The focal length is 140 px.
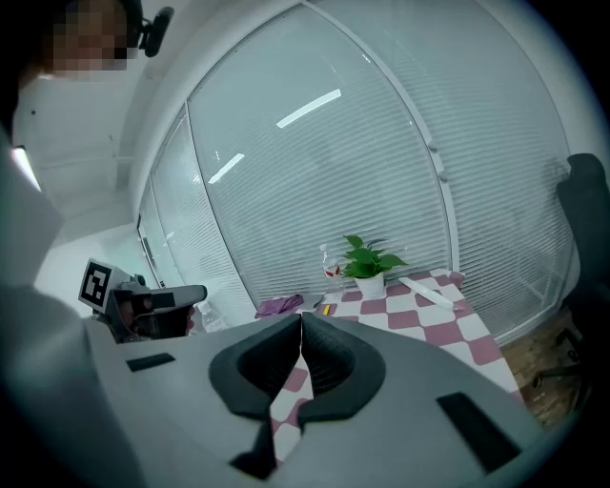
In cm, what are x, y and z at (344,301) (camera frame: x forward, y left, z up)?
(52.2, -16.1, -23.4)

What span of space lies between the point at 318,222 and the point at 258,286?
1.861ft

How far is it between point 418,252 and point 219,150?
114.2 cm

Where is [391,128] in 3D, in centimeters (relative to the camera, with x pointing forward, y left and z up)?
(39.3, -32.1, 41.2)

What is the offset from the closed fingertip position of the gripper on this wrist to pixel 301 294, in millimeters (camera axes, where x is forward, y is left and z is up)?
(648, 0, -233)

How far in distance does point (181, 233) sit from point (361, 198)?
1.447 meters

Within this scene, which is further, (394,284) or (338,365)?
(394,284)

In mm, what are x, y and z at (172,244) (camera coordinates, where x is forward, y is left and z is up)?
(1233, 1393, -33)

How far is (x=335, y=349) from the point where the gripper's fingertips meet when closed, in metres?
0.049

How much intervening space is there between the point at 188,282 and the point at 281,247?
1.354 metres

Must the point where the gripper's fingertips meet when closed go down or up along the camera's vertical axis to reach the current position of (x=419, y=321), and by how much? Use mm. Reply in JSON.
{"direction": "down", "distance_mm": 157}

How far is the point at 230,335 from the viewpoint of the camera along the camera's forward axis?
66 millimetres

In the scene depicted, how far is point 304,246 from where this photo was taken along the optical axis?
26.25 inches

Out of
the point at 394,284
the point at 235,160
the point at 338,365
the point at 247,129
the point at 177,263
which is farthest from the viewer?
the point at 177,263

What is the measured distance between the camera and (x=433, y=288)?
359 millimetres

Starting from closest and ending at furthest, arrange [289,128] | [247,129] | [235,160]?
[289,128]
[247,129]
[235,160]

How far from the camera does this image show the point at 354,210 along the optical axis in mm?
538

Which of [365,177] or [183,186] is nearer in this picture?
[365,177]

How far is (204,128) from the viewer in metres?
0.708

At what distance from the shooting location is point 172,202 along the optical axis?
3.392ft

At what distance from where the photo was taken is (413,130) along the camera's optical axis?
363 millimetres

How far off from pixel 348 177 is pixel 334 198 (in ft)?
0.324

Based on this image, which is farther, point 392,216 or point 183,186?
point 183,186

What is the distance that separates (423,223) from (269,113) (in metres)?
0.819

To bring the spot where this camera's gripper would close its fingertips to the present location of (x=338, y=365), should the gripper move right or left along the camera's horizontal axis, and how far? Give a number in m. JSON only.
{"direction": "right", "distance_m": 0.026}

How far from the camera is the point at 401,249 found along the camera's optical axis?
0.501 m

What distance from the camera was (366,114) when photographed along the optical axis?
41.0 centimetres
